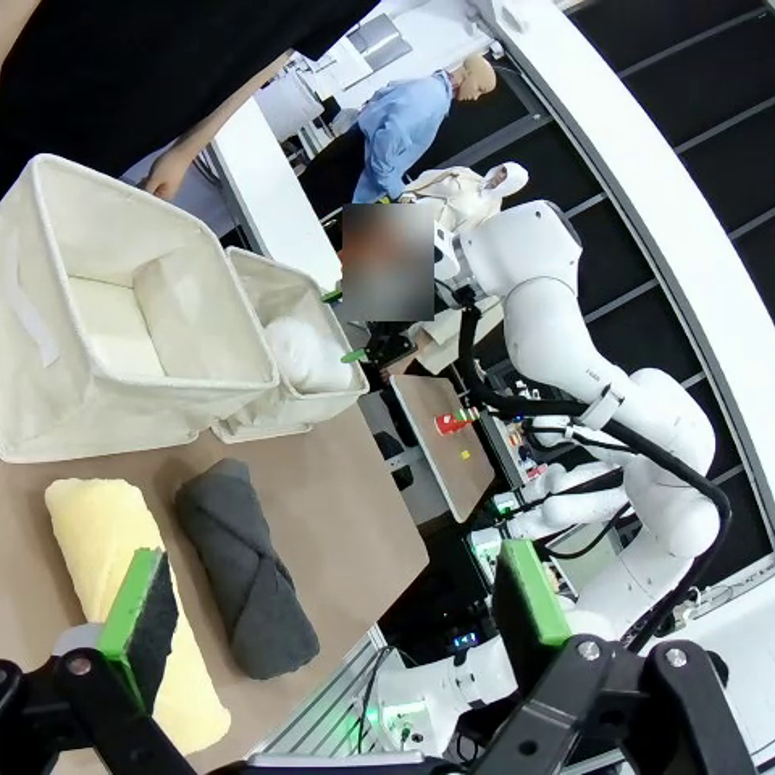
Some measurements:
Along its longest axis, how long is the grey towel? Roughly is fine. roughly 21 centimeters
Checking: how far is the grey towel from my camera right now? Roughly is fine. roughly 52 centimeters
